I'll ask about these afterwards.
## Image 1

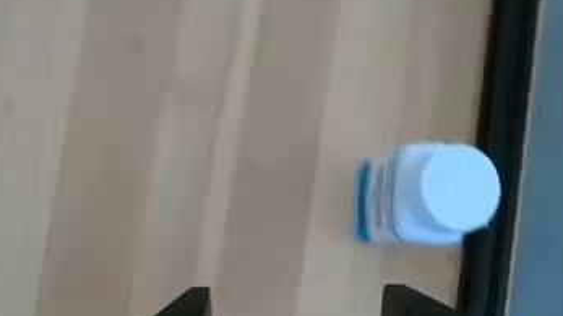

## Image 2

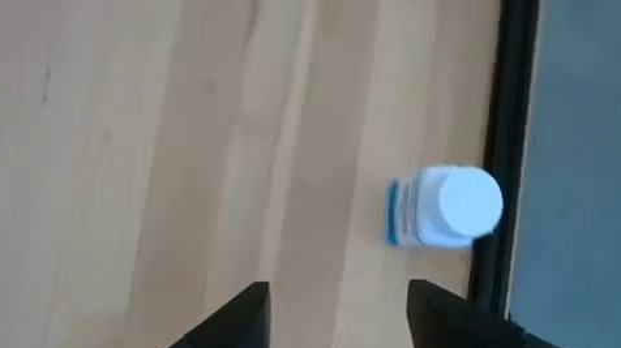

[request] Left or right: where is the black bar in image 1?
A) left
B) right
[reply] B
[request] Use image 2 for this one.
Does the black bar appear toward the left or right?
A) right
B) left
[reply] A
